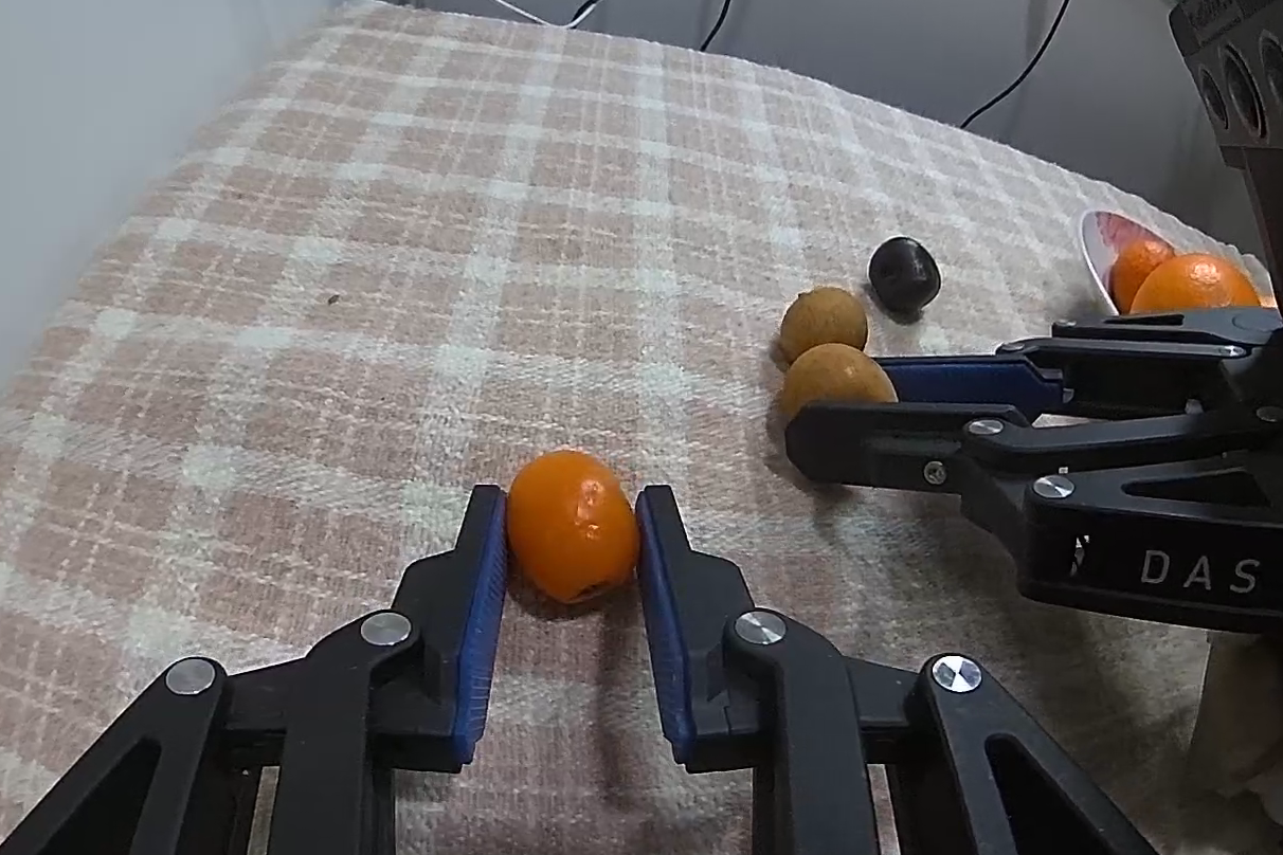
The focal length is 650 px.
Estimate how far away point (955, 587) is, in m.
0.128
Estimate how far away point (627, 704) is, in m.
0.105
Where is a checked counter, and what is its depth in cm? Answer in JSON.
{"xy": [480, 229], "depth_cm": 19.1}
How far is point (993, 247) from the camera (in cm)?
23.9
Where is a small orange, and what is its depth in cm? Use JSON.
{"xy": [573, 522], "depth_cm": 10.7}
